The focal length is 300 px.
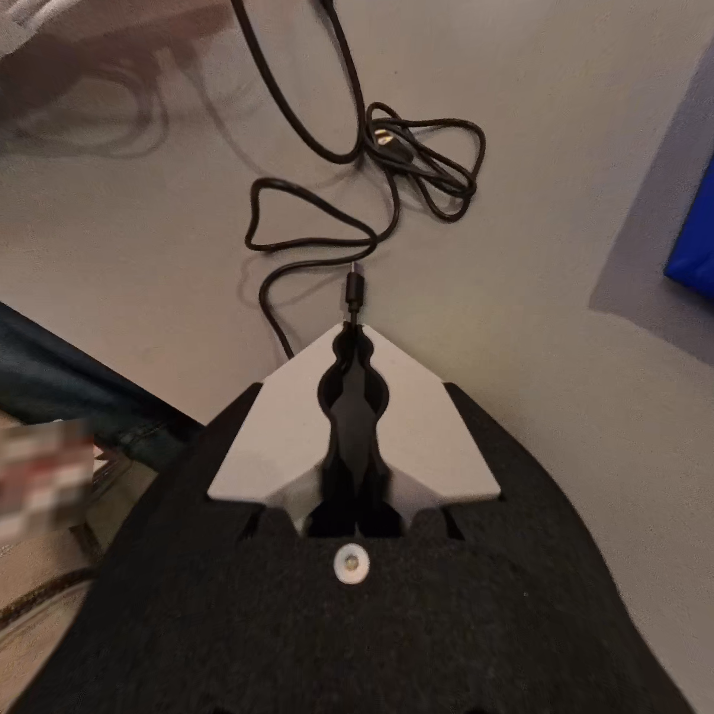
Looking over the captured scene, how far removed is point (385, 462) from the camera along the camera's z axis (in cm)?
7.0

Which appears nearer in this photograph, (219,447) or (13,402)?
(219,447)

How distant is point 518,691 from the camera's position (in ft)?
0.123

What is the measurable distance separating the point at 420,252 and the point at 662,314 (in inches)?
5.41

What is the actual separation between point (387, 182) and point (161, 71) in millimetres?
149

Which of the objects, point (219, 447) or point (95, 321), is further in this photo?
point (95, 321)

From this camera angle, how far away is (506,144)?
0.181 meters

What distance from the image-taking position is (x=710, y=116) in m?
0.192

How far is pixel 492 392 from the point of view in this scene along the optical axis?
6.01 inches

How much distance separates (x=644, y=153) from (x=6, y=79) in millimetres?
377

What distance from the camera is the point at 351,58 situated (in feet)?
0.594

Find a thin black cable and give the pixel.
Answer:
[309,231]

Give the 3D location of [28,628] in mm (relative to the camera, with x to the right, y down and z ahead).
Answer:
(-137, 113, 125)

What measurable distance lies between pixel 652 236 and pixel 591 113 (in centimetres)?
8.7

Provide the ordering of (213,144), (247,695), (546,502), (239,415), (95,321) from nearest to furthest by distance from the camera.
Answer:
(247,695), (546,502), (239,415), (95,321), (213,144)

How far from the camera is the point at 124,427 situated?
0.162 meters

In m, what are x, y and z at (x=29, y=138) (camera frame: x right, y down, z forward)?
(-0.179, -0.119, 0.163)

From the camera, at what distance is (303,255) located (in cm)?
16.1
